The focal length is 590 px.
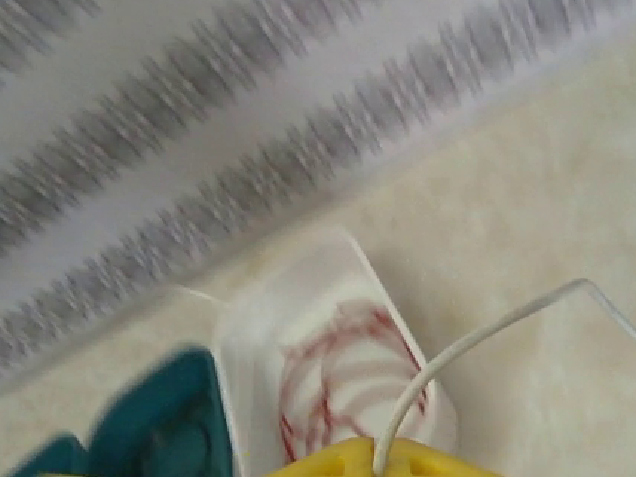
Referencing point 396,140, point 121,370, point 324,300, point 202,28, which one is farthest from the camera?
point 121,370

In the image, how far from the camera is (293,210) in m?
0.67

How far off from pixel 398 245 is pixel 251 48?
0.23m

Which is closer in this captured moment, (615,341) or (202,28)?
(615,341)

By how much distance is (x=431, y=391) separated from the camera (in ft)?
1.22

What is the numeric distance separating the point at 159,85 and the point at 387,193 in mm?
247

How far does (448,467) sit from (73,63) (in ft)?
1.81

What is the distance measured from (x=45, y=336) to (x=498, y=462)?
631 mm

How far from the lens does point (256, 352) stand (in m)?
0.56

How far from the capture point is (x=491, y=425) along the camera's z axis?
1.321 feet

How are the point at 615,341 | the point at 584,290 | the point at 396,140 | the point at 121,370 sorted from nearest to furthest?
the point at 615,341
the point at 584,290
the point at 396,140
the point at 121,370

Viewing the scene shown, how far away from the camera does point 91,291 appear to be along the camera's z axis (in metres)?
0.74

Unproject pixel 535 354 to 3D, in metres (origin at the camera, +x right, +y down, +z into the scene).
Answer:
(0.159, 0.084, 0.412)

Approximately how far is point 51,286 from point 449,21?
0.55 metres

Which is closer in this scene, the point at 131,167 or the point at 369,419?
the point at 369,419

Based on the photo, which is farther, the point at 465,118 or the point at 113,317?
the point at 113,317

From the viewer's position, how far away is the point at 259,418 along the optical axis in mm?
497

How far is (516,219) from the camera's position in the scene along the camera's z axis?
1.623 feet

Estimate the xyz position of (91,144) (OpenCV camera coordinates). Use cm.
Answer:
(-22.3, -9.3, 60.0)

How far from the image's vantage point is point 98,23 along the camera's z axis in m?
0.52

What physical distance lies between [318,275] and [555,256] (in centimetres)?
21.9

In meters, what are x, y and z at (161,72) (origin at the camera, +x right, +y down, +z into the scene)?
(-0.142, -0.152, 0.550)

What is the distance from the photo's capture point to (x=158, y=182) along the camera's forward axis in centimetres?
63.6
